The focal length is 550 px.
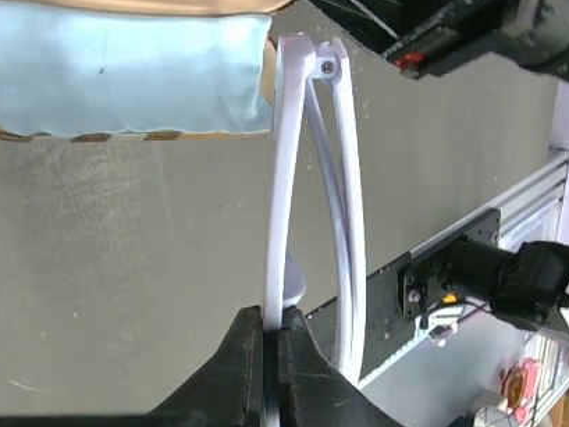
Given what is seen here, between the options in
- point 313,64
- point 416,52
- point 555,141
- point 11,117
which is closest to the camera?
point 313,64

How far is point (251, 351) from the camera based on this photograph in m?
0.107

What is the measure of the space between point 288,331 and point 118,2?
20.0 cm

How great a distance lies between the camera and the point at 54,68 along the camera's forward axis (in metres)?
0.246

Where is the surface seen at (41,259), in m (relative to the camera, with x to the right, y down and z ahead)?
(-0.138, 0.026, 0.303)

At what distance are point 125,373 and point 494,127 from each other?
0.491 m

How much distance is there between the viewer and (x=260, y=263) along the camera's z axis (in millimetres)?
427

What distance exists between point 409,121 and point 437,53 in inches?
10.48

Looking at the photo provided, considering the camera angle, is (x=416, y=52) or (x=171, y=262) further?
(x=171, y=262)

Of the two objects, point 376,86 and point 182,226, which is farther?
point 376,86

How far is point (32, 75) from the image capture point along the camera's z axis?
0.241 meters

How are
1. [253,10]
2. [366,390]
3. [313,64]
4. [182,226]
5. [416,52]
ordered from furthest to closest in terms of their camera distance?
[366,390] → [182,226] → [253,10] → [416,52] → [313,64]

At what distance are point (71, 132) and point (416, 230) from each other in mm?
405

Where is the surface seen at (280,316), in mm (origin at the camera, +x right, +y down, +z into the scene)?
(-1, 24, 125)

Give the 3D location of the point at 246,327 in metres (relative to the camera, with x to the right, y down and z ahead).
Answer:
(-0.009, 0.027, 0.125)

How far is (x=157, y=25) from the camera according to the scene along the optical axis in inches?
10.60

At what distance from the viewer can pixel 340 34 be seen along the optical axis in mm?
423

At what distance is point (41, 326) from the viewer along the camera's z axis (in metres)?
0.312

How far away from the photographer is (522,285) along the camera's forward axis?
1.762ft

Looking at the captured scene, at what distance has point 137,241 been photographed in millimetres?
344

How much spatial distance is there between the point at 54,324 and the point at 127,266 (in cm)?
5.6

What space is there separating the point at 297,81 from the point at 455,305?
60.5cm

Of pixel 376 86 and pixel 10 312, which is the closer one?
pixel 10 312
